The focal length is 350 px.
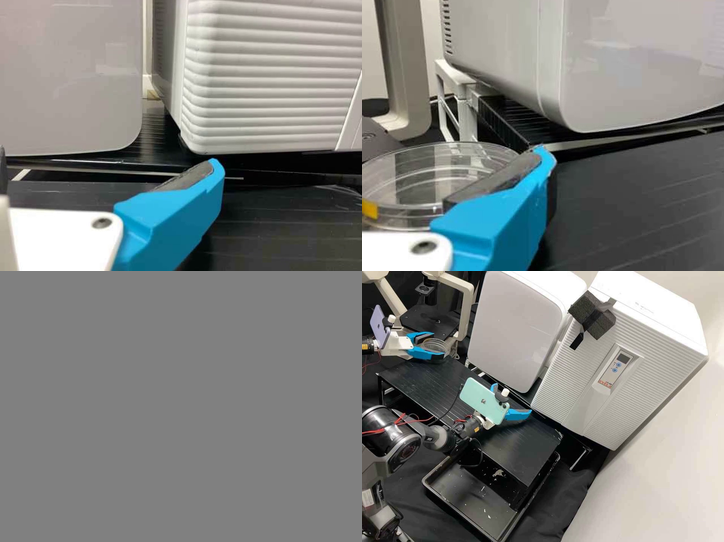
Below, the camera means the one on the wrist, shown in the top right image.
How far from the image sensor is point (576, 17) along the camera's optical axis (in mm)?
254

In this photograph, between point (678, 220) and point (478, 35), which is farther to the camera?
point (478, 35)

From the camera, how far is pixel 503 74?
1.146ft

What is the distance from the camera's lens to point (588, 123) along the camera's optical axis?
295mm

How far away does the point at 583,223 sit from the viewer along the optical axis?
191 mm

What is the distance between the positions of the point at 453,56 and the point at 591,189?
1.114ft

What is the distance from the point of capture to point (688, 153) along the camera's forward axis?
28.3 cm

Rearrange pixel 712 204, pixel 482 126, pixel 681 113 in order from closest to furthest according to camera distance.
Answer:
pixel 712 204
pixel 681 113
pixel 482 126

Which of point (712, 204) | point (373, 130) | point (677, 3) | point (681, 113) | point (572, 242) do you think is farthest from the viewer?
point (681, 113)

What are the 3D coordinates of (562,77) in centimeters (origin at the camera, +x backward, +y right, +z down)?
(-26.8, 1.6, -4.5)

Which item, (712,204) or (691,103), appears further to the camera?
(691,103)

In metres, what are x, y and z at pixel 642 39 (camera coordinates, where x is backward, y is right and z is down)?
(-0.294, 0.085, -0.082)

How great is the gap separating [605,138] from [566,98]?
0.258 feet

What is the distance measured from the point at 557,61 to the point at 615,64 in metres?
0.055

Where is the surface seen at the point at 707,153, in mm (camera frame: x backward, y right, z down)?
(-284, 134, 15)

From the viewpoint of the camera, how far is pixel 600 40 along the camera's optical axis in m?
0.272

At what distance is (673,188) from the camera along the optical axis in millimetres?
229

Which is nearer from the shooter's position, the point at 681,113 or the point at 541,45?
the point at 541,45

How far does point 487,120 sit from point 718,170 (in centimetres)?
26.0

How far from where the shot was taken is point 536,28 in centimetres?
27.7

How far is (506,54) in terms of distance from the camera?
0.335m

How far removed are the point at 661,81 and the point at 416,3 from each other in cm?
22.4

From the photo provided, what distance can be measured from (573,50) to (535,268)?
0.166 m
